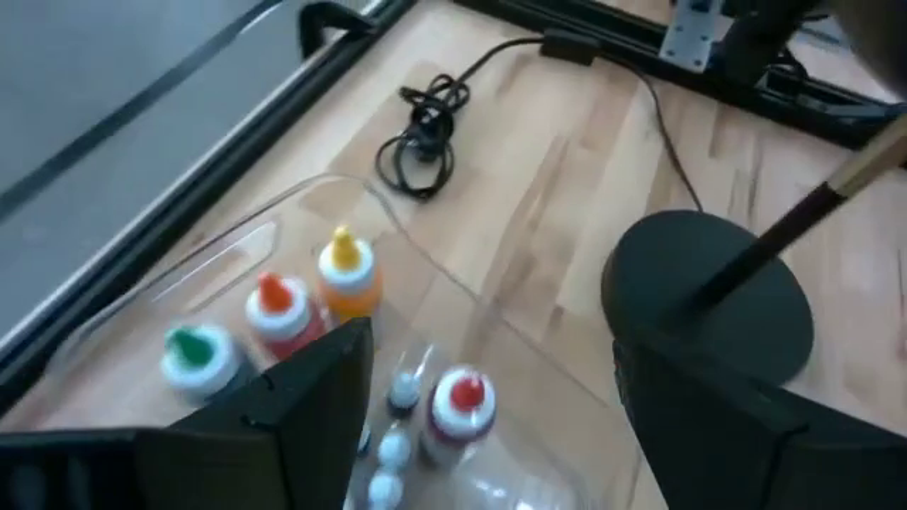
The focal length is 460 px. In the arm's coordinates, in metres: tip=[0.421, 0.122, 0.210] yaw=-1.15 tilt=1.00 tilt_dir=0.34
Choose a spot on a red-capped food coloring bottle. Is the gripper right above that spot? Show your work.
Red-capped food coloring bottle: pixel (461, 397)
Going straight down, the gripper lands at: (434, 497)
Gap right in the image ≈ 0.004 m
Gap up in the image ≈ 0.023 m
Image right, in the arm's axes = (cos(yaw), sin(yaw)) = (cos(-1.15), sin(-1.15)) = (0.408, -0.913)
Image up, in the arm's axes = (-sin(yaw), cos(yaw)) = (0.913, 0.408)
Move = gap right · image right + gap up · image up = 0.004 · (0.408, -0.913) + 0.023 · (0.913, 0.408) = (0.023, 0.006) m
Goal = tip + move = (0.421, 0.122) + (0.023, 0.006) = (0.444, 0.128) m
Distance to move = √(0.023² + 0.006²) = 0.024 m
Lined up (within 0.02 m)? 0.024 ≥ 0.02, so no
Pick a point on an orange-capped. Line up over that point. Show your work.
Orange-capped: pixel (275, 295)
Going straight down, the gripper lands at: (434, 497)
Gap right in the image ≈ -0.083 m
Gap up in the image ≈ 0.061 m
Image right, in the arm's axes = (cos(yaw), sin(yaw)) = (cos(-1.15), sin(-1.15)) = (0.408, -0.913)
Image up, in the arm's axes = (-sin(yaw), cos(yaw)) = (0.913, 0.408)
Move = gap right · image right + gap up · image up = -0.083 · (0.408, -0.913) + 0.061 · (0.913, 0.408) = (0.022, 0.101) m
Goal = tip + move = (0.421, 0.122) + (0.022, 0.101) = (0.443, 0.223) m
Distance to move = √(0.022² + 0.101²) = 0.103 m
Lined up before moving (within 0.02 m)? 0.103 ≥ 0.02, so no
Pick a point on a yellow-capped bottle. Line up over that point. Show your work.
Yellow-capped bottle: pixel (347, 267)
Going straight down, the gripper lands at: (434, 497)
Gap right in the image ≈ -0.054 m
Gap up in the image ≈ 0.083 m
Image right, in the arm's axes = (cos(yaw), sin(yaw)) = (cos(-1.15), sin(-1.15)) = (0.408, -0.913)
Image up, in the arm's axes = (-sin(yaw), cos(yaw)) = (0.913, 0.408)
Move = gap right · image right + gap up · image up = -0.054 · (0.408, -0.913) + 0.083 · (0.913, 0.408) = (0.054, 0.083) m
Goal = tip + move = (0.421, 0.122) + (0.054, 0.083) = (0.475, 0.205) m
Distance to move = √(0.054² + 0.083²) = 0.099 m
Lined up before moving (within 0.02 m)? 0.099 ≥ 0.02, so no
